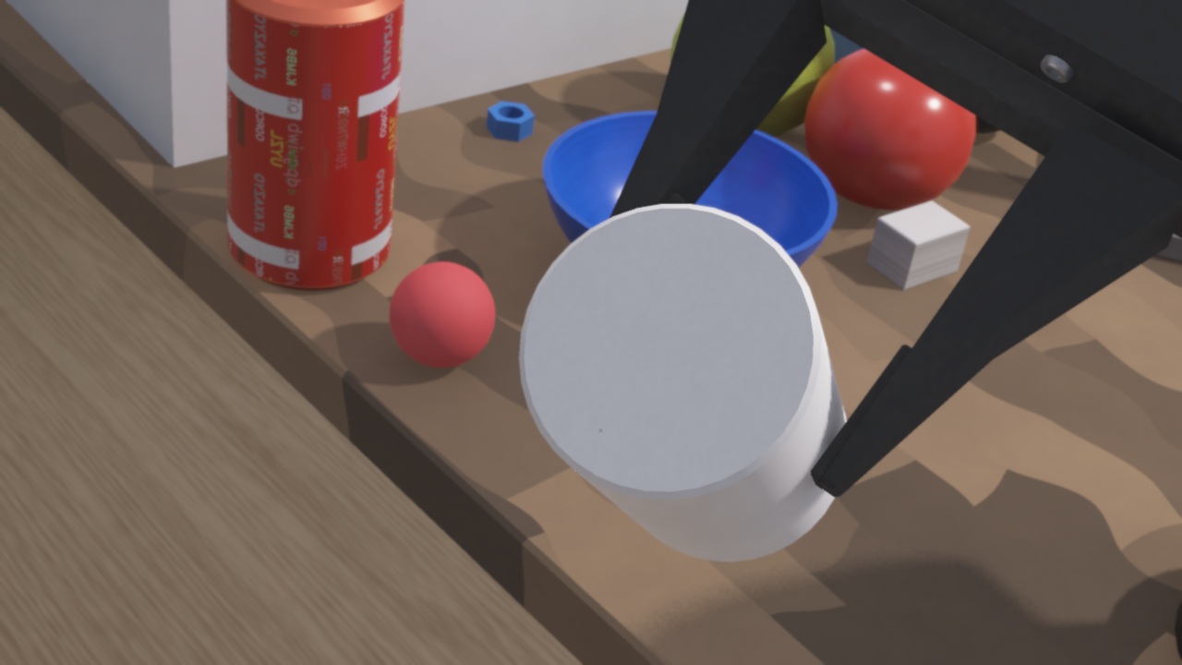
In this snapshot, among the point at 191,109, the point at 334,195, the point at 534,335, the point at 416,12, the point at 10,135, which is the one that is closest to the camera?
the point at 534,335

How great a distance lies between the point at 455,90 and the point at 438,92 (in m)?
0.01

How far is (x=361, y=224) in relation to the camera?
65.2 centimetres

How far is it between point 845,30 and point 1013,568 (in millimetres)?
348

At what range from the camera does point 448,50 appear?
0.79 meters

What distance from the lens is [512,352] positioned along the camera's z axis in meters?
0.65

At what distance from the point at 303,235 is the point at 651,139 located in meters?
0.40

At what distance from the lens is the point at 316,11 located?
0.59m

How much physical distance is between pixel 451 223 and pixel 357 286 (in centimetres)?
6.5

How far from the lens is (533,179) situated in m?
0.76

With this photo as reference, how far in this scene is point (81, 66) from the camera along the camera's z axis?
0.78 m

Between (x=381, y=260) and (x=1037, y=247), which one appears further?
(x=381, y=260)

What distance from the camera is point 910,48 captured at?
262 millimetres

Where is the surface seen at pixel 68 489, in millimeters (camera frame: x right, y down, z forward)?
(-523, 157, 1666)

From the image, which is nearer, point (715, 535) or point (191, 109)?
point (715, 535)

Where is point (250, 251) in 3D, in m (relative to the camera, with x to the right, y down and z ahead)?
(-0.134, -0.032, 0.656)

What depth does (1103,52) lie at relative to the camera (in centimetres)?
24.1
